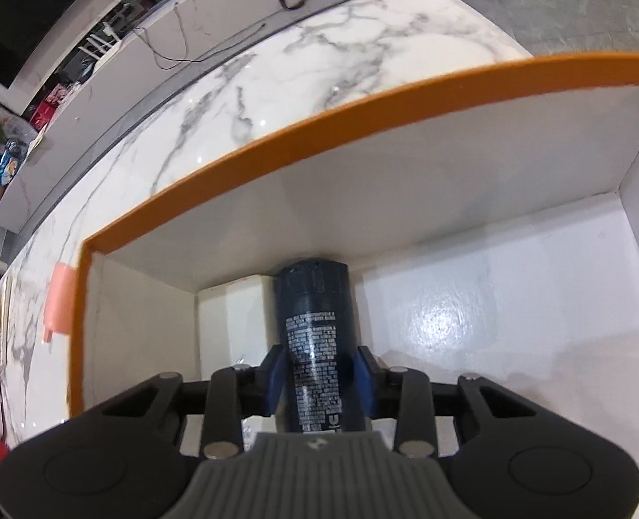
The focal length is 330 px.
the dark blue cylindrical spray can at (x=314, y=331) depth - 16.3 cm
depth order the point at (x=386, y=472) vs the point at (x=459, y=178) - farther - the point at (x=459, y=178)
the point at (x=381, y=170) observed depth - 12.7 cm
